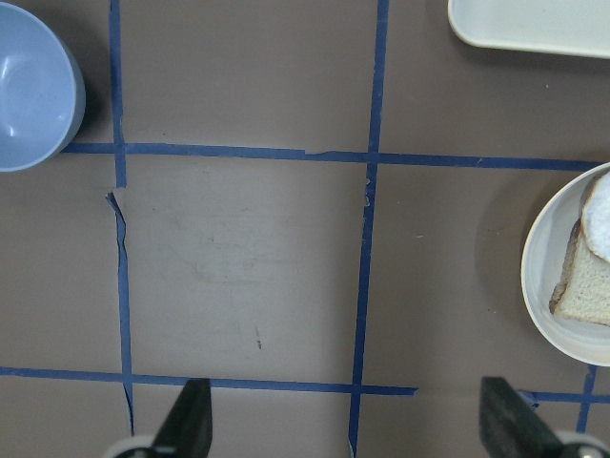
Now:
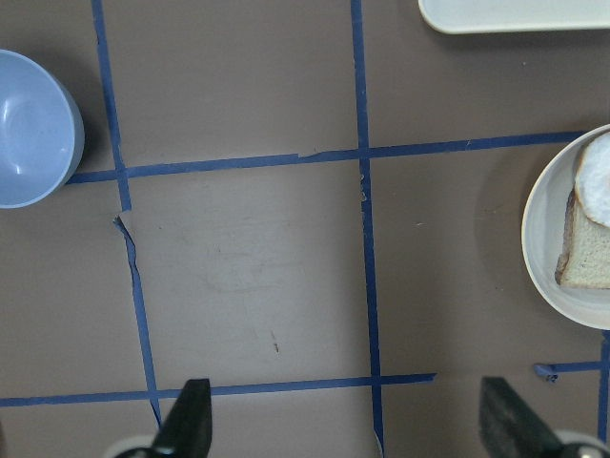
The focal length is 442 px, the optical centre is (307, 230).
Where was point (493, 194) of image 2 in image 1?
[498, 215]
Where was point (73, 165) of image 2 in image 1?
[71, 134]
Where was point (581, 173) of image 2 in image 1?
[590, 204]
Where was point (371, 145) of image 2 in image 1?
[381, 150]
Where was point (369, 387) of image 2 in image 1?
[348, 395]
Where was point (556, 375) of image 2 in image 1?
[537, 403]
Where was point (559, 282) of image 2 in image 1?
[553, 312]
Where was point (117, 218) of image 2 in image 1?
[110, 194]
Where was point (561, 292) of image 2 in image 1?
[553, 321]
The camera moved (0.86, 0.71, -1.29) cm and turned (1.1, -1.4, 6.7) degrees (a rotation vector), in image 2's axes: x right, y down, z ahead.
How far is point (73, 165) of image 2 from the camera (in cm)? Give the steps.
Same point in image 1: (71, 134)
Lens distortion: small
Without the rotation = (71, 134) rotated by (-1.1, 1.4, -6.7) degrees = (77, 171)
Parallax in y = 171 − 165 = 6 px, too small to triangulate
Depth by eye ≈ 40.7 cm
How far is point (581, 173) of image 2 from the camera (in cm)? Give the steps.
Same point in image 1: (590, 204)
Lens distortion: small
Without the rotation = (590, 204) rotated by (-1.1, 1.4, -6.7) degrees = (600, 178)
Parallax in x = 600 − 581 = 19 px
Pixels from centre = 600 − 307 = 293 px
Depth = (focal length × move right − pixels from centre × move ahead) / parallax = (442 × 0.86 − 293 × (-1.29)) / 19 = (380.12 − (-377.97)) / 19 = 758.09 / 19 = 39.9 cm
